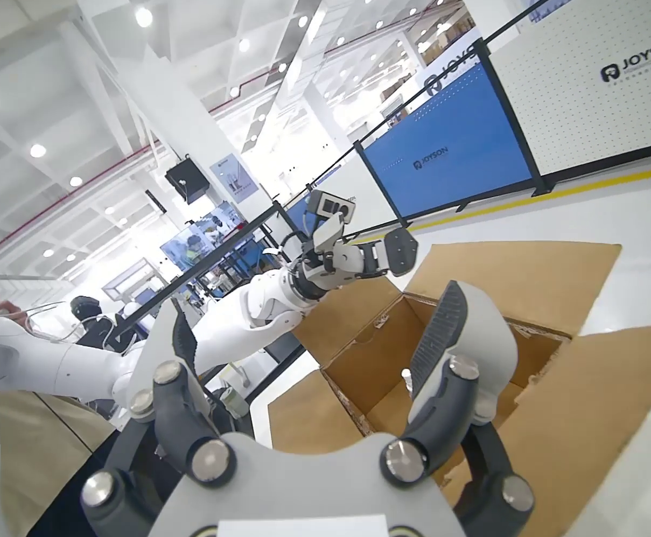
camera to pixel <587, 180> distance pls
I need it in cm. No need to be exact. Maybe 169 cm.
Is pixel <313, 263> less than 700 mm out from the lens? yes
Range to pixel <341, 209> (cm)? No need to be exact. Its depth is about 39 cm.
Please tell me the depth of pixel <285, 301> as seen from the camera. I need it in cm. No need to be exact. It's about 39 cm away.
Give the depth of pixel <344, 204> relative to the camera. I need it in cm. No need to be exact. The depth is 39 cm.
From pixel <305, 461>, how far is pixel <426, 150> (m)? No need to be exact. Around 2.76 m, point to point.
